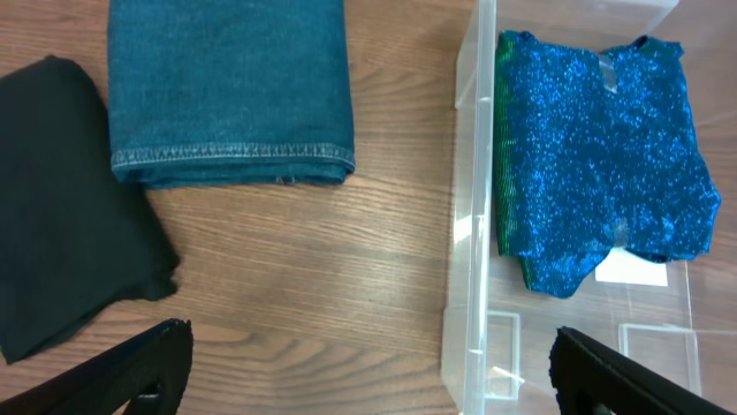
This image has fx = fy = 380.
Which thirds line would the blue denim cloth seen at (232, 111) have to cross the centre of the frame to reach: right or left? Right
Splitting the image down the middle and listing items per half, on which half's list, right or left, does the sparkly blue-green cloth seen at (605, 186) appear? Right
